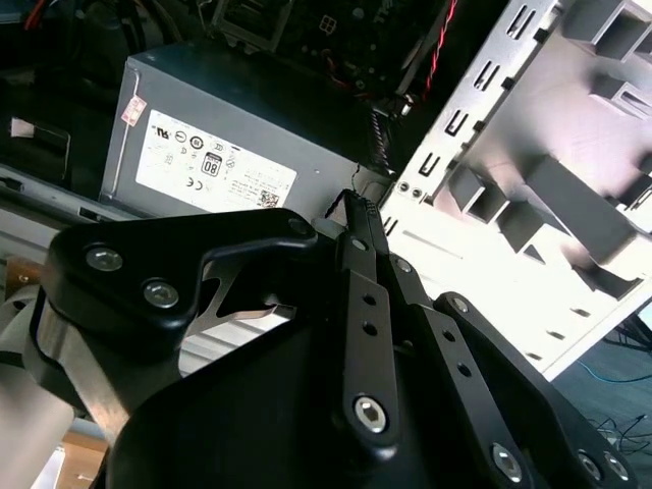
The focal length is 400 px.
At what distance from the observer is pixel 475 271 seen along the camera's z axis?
0.43m

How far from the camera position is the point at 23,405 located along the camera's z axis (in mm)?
387

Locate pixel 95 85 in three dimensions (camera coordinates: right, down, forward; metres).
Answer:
(-0.195, -0.133, 0.338)

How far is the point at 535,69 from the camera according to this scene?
320mm

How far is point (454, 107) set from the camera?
0.17 metres

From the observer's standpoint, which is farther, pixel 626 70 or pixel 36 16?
pixel 626 70

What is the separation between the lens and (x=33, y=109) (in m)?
0.30

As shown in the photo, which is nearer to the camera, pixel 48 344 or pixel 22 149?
pixel 48 344

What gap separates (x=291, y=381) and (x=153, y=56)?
0.625 ft

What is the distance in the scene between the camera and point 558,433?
0.259 ft

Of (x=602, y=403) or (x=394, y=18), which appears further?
(x=602, y=403)

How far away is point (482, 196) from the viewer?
366mm

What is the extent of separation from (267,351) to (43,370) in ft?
0.16

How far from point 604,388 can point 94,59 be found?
219.1cm

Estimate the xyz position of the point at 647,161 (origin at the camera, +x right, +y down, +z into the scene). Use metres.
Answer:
(0.284, -0.071, 0.352)

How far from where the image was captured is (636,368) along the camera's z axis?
66.98 inches

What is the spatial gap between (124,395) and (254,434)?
2.4cm

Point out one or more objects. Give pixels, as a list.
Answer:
- thin red wire [444, 30]
